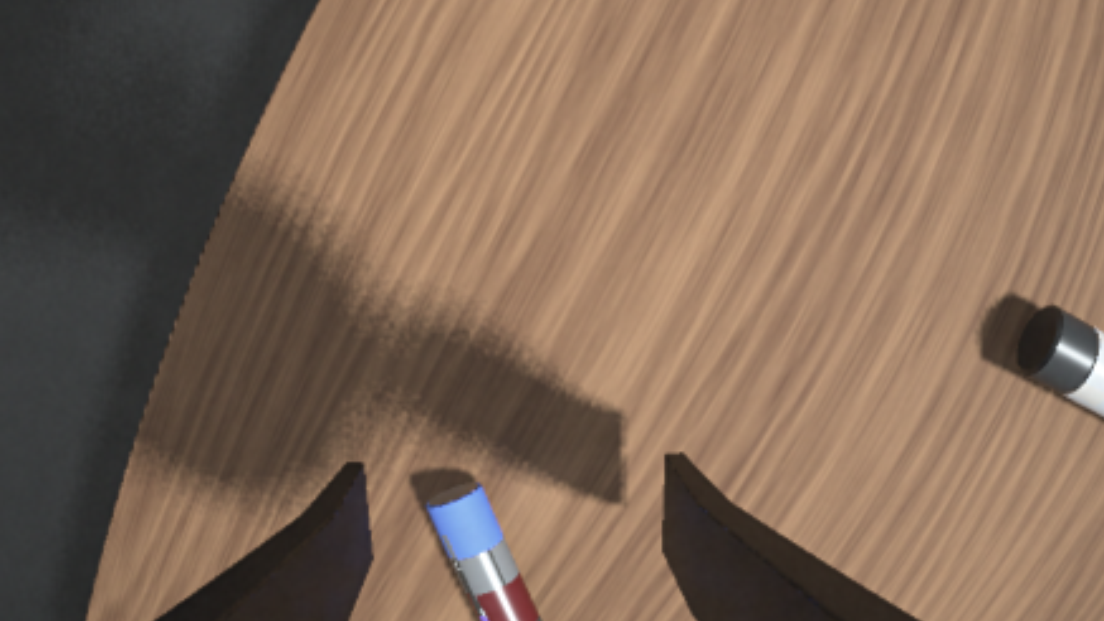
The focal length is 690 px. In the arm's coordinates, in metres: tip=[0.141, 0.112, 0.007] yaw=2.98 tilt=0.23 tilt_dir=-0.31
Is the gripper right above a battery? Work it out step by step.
Battery: pixel (491, 576)
Where the gripper would land: (539, 472)
Offset right in the image ≈ -0.009 m
Offset up in the image ≈ -0.023 m
Image right, in the arm's axes = (cos(yaw), sin(yaw)) = (cos(2.98), sin(2.98)) = (-0.987, 0.161)
Image up, in the arm's axes = (-sin(yaw), cos(yaw)) = (-0.161, -0.987)
Move = offset right × image right + offset up × image up = -0.009 × (-0.987, 0.161) + (-0.023) × (-0.161, -0.987) = (0.013, 0.021) m
Goal = tip + move = (0.141, 0.112) + (0.013, 0.021) = (0.154, 0.133) m
Distance to move = √(0.013² + 0.021²) = 0.025 m
Lined up (within 0.02 m)? 0.025 ≥ 0.02, so no
